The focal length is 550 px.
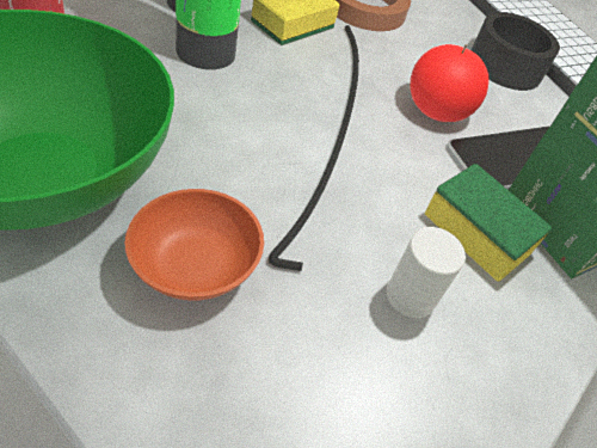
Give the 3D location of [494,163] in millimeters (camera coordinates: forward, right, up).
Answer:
(525, 195, 60)

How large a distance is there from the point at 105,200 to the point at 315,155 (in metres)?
0.198

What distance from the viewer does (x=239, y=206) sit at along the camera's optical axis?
1.350 ft

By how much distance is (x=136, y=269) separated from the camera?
0.365 m

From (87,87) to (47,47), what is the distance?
42 millimetres

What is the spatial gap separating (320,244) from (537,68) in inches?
14.58

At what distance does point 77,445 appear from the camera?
1.092 feet

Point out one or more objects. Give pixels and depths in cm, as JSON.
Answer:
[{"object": "bowl", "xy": [17, 116], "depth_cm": 45.8}]

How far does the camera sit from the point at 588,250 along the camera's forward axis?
43.1 centimetres

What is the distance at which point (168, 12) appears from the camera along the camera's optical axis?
603 millimetres

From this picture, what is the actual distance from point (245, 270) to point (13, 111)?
0.769 ft

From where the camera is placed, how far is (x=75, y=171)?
1.442 feet

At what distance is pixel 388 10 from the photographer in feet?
2.126

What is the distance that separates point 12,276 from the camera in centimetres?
38.2

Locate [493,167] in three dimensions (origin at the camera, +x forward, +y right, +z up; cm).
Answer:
(52.0, 19.2, 5.5)
